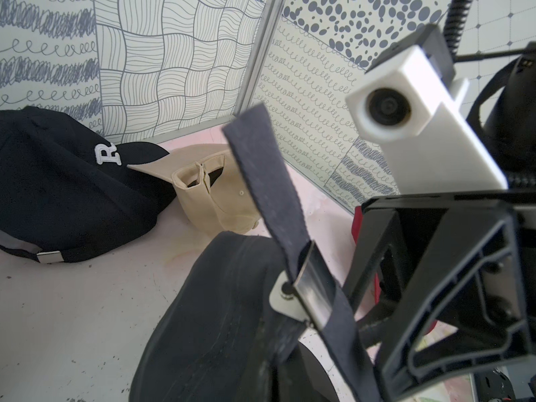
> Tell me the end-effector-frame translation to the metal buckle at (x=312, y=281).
It's 0.5 inches to the right, 1.3 inches up and 0.4 inches back.
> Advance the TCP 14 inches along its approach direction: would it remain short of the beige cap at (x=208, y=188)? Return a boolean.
false
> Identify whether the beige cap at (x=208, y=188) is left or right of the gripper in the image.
Left, judging by the image.
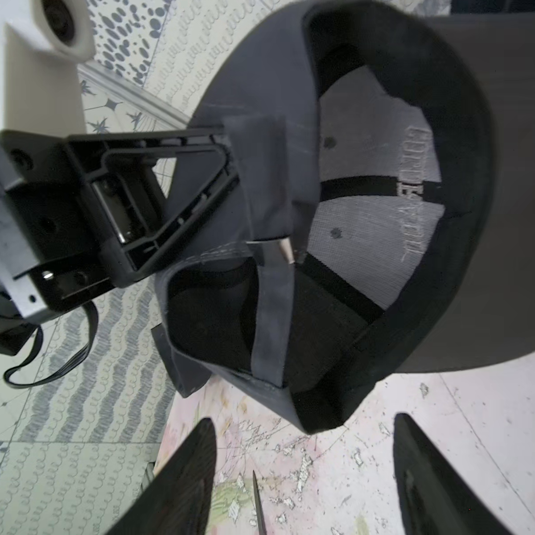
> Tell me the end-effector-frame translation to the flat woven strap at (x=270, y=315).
It's 0.6 inches to the left, 0.1 inches up and 2.2 inches forward.
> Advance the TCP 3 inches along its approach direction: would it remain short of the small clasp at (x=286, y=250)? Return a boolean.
false
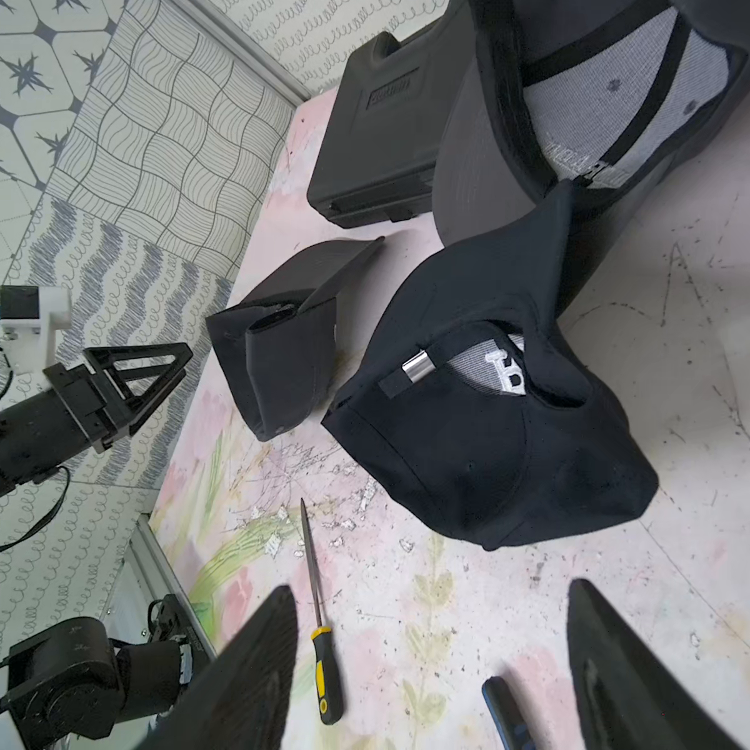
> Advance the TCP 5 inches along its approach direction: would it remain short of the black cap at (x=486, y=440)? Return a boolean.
true
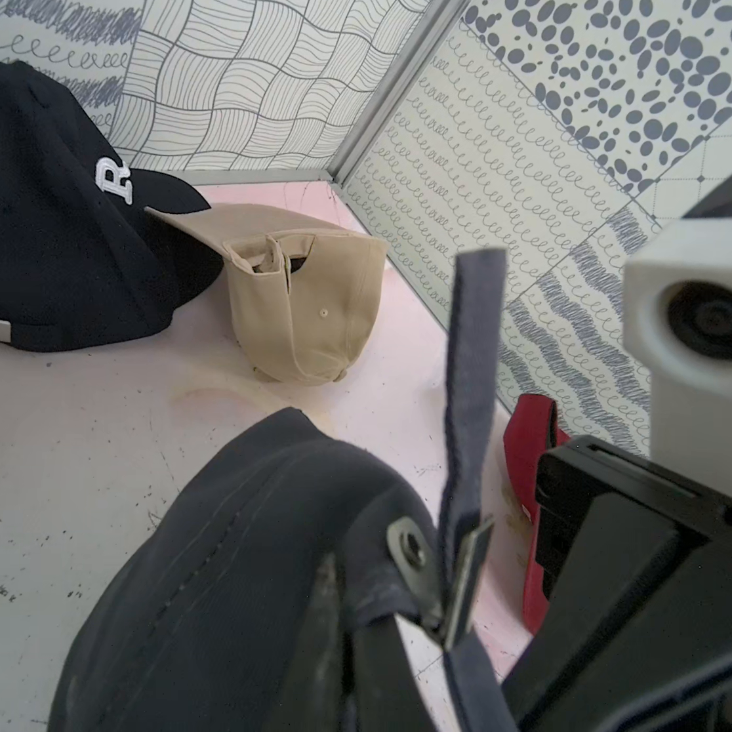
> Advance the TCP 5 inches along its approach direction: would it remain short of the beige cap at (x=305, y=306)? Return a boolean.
true
